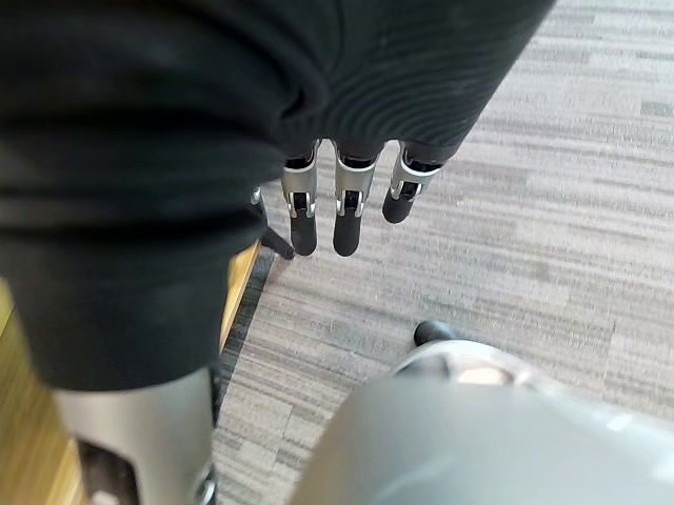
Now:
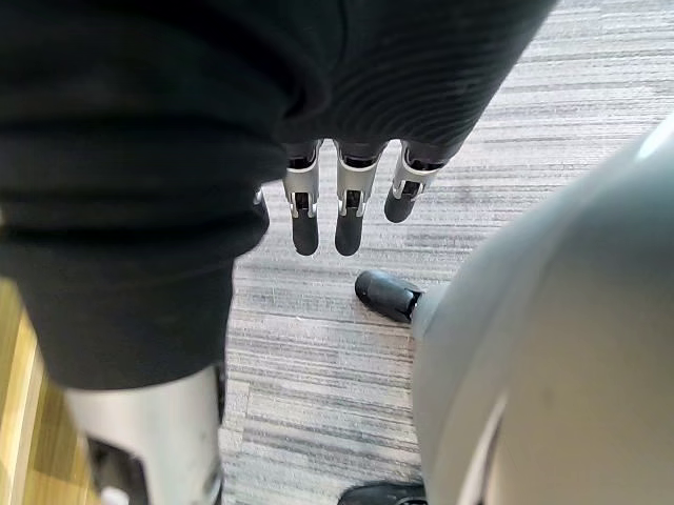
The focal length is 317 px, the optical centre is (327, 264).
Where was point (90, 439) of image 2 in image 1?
on the gripper
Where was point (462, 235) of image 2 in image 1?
[531, 309]
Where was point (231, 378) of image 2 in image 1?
[273, 396]
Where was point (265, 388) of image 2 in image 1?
[307, 415]
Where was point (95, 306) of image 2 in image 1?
on the gripper
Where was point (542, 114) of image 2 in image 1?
[628, 210]
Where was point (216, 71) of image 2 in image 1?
on the gripper
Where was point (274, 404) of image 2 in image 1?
[313, 432]
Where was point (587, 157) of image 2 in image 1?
[665, 261]
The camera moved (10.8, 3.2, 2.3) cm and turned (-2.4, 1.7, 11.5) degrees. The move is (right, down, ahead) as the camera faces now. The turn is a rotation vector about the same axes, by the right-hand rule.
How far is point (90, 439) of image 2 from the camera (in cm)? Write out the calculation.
In image 1: it moves with the camera, so can't triangulate
Depth by eye ≈ 5.0 cm
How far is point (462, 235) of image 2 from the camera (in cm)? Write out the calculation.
In image 1: (531, 309)
Lens distortion: small
Corrected for the turn = (531, 309) rotated by (2.4, -1.7, -11.5) degrees = (521, 255)
Shift in x = 521 − 462 = 59 px
Pixels from centre = 521 − 327 = 194 px
Depth = (focal length × move right − pixels from centre × move ahead) ÷ shift = (317 × 10.8 − 194 × 2.3) ÷ 59 = (3423.6 − 446.2) ÷ 59 = 2977.4 ÷ 59 = 50.5 cm
